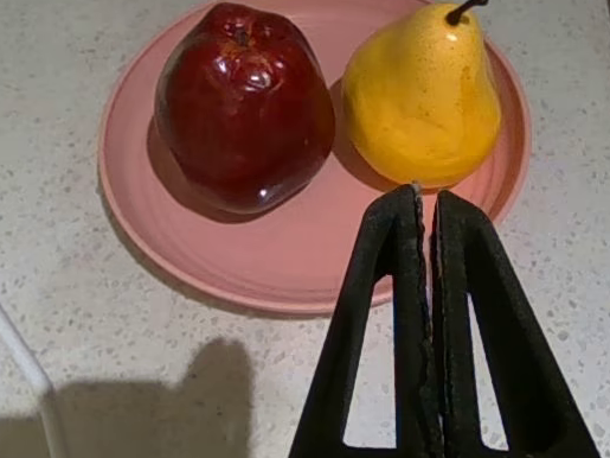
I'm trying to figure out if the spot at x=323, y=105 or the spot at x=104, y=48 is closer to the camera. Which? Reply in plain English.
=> Between the spot at x=104, y=48 and the spot at x=323, y=105, the nearer to the camera turns out to be the spot at x=323, y=105.
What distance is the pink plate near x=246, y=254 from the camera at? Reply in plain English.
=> Measured from the camera, the pink plate near x=246, y=254 is 33.8 cm away.
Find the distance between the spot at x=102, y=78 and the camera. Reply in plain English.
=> The range from the camera to the spot at x=102, y=78 is 40.9 cm.
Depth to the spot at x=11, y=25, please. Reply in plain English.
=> The spot at x=11, y=25 has a depth from the camera of 43.2 cm.
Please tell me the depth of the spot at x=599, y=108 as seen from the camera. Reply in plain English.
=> The distance from the camera to the spot at x=599, y=108 is 39.3 cm.
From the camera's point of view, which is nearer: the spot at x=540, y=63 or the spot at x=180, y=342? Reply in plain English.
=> The spot at x=540, y=63 and the spot at x=180, y=342 differ in depth, and the closer of them is the spot at x=180, y=342.
